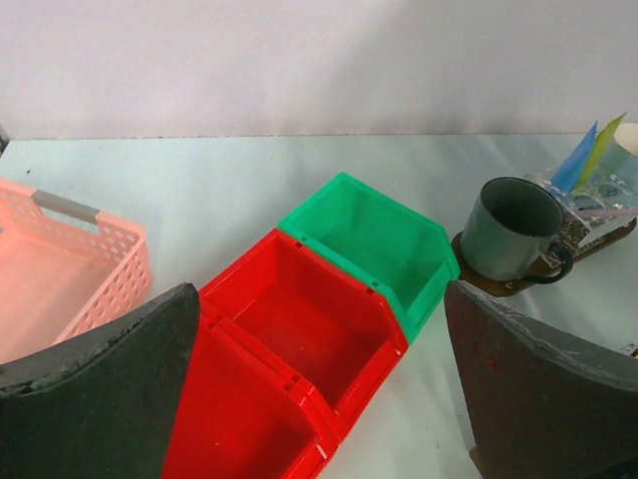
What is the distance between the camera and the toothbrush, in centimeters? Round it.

48

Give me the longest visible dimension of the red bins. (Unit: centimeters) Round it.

18

